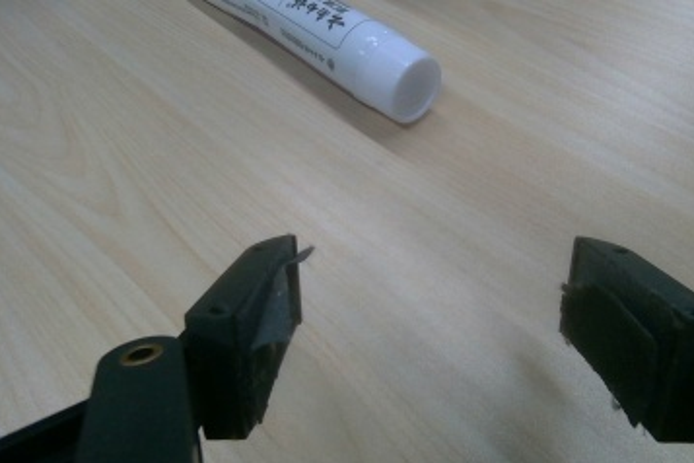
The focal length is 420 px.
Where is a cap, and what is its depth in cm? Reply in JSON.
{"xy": [399, 72], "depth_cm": 15.3}
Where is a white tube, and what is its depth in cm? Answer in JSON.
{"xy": [350, 45], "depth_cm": 16.0}
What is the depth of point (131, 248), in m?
0.154
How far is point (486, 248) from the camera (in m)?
0.145
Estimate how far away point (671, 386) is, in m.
0.066
